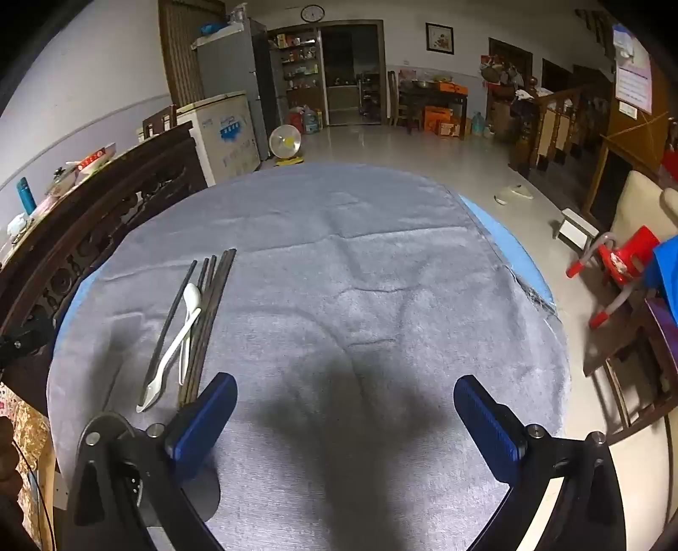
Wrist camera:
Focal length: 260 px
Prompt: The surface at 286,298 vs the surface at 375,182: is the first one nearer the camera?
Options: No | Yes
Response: Yes

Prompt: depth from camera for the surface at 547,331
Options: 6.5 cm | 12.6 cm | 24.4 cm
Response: 24.4 cm

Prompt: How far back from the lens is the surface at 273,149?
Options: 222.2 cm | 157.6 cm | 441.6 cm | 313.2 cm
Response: 222.2 cm

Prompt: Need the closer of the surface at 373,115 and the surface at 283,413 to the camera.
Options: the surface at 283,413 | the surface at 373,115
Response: the surface at 283,413

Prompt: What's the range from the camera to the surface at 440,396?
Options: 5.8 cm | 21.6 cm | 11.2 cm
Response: 21.6 cm

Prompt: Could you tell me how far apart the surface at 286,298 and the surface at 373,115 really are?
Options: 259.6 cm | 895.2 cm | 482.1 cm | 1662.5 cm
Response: 482.1 cm

